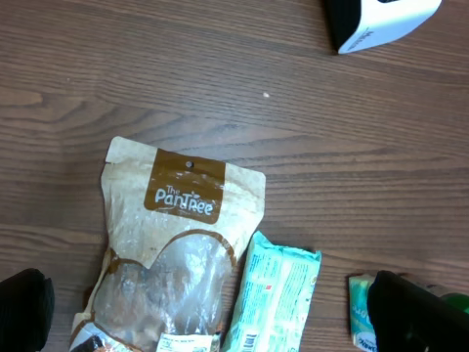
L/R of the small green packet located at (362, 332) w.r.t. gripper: right
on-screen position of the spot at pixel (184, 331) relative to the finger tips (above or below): below
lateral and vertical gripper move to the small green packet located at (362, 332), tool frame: 17 centimeters to the right and 22 centimeters down
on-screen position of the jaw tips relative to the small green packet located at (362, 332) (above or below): above
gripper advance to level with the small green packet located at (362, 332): 15 centimeters
